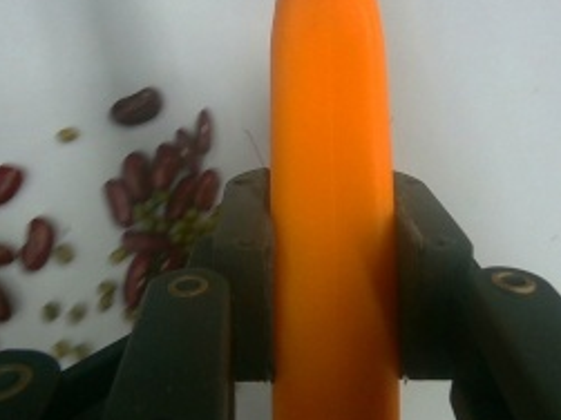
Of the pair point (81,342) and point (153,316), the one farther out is point (81,342).
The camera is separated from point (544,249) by 22.1 cm.
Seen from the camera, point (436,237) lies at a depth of 7.5 cm.
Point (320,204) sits 7.8 cm from the camera.
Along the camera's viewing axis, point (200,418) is 4.9 cm out.
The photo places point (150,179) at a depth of 15.7 cm.
